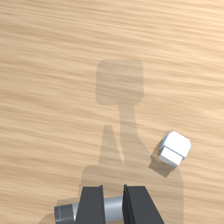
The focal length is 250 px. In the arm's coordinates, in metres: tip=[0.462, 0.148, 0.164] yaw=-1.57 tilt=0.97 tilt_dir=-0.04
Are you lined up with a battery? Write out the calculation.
Battery: at (70, 210)
Spot straight below the gripper: (90, 213)
Gap right in the image: about -0.018 m
Gap up in the image: about 0.003 m
Image right, in the arm's axes = (cos(yaw), sin(yaw)) = (cos(-1.57), sin(-1.57)) = (0.001, -1.000)
Image up, in the arm's axes = (-sin(yaw), cos(yaw)) = (1.000, 0.001)
Move = gap right * image right + gap up * image up = -0.018 * (0.001, -1.000) + 0.003 * (1.000, 0.001) = (0.003, 0.018) m
Goal = tip + move = (0.462, 0.148) + (0.003, 0.018) = (0.465, 0.166) m
Distance to move = sqrt(0.003^2 + 0.018^2) = 0.018 m
Lined up (within 0.02 m)? 0.018 < 0.02, so yes
